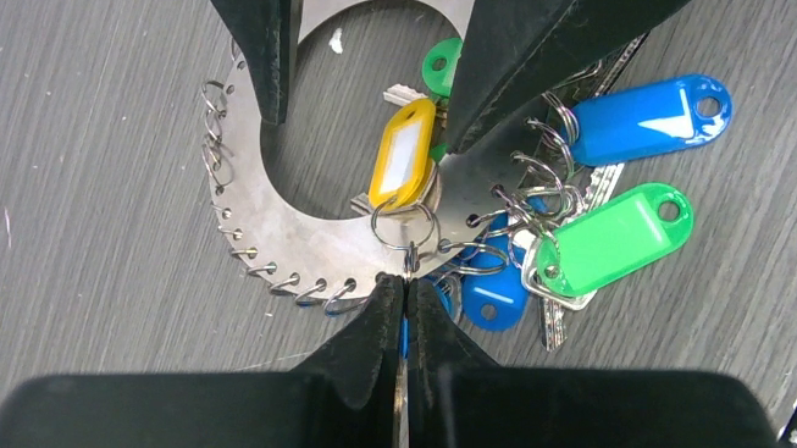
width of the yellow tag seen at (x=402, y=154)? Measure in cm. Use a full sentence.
A gripper closing on the yellow tag seen at (x=402, y=154) needs an opening of about 2 cm.
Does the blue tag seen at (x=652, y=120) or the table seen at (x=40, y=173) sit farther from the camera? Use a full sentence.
Checking the blue tag seen at (x=652, y=120) against the table seen at (x=40, y=173), the farther from the camera turns out to be the table.
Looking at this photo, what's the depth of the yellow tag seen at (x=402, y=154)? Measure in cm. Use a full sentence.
The yellow tag seen at (x=402, y=154) is at a depth of 17 cm.
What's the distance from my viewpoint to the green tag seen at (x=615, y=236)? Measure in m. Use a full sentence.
The green tag seen at (x=615, y=236) lies at roughly 0.16 m from the camera.
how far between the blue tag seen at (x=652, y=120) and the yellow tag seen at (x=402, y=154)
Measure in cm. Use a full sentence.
The blue tag seen at (x=652, y=120) and the yellow tag seen at (x=402, y=154) sit about 8 cm from each other.
